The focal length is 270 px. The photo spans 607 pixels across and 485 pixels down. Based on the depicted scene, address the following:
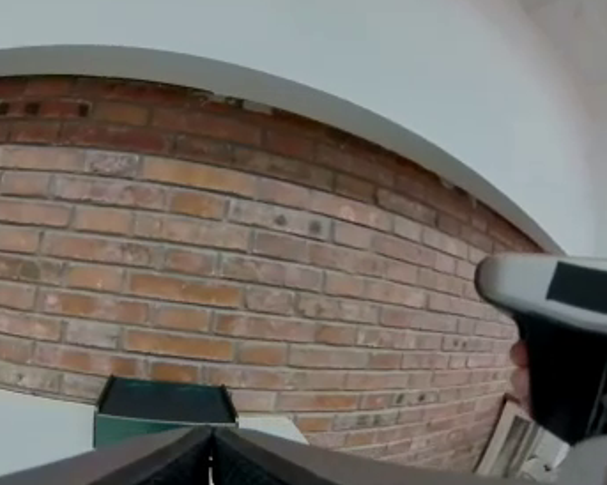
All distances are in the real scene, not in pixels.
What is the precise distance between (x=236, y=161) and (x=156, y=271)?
0.928ft

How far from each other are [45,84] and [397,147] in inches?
32.01

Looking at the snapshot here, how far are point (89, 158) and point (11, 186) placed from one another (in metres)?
0.18

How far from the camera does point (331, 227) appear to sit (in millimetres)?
649

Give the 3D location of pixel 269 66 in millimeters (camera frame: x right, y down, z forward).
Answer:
(-41, -314, 454)

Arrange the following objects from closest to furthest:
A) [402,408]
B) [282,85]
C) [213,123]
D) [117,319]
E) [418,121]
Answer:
[117,319], [282,85], [213,123], [418,121], [402,408]

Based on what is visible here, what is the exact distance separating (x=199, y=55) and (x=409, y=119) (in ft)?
1.44

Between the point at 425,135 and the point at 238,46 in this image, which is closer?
the point at 238,46

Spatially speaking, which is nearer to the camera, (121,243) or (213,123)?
(121,243)

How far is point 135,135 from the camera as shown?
1.518 feet

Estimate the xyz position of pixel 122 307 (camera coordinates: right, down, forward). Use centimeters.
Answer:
(-34.1, 11.7, 42.1)

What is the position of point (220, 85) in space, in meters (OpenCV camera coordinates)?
(-0.140, -0.310, 0.483)

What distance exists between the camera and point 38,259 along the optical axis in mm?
349

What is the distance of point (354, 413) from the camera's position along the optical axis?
0.66m

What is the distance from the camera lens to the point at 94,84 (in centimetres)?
42.8

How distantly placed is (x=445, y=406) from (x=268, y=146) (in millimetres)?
1006

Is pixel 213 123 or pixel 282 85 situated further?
pixel 213 123

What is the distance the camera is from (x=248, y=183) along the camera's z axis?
56.3 cm

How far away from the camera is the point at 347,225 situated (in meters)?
0.67

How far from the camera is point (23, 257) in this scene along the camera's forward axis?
334 millimetres

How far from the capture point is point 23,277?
0.33 meters

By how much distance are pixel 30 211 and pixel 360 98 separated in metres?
0.69

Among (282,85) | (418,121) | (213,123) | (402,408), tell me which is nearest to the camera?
(282,85)
